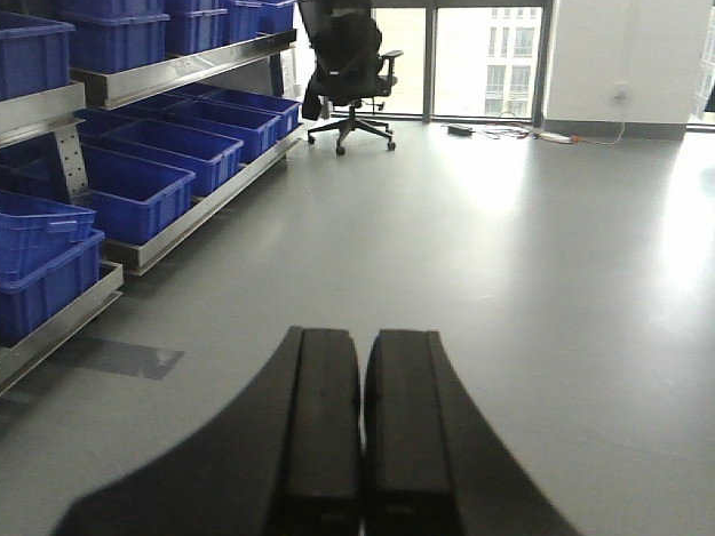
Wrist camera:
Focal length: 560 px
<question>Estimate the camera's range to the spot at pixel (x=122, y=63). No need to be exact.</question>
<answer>1.7 m.</answer>
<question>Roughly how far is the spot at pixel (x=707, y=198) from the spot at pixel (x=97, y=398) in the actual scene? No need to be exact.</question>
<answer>2.8 m.</answer>
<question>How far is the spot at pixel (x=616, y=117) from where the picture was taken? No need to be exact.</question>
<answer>3.7 m.</answer>
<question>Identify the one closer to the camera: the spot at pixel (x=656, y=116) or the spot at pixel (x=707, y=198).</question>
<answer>The spot at pixel (x=707, y=198).</answer>
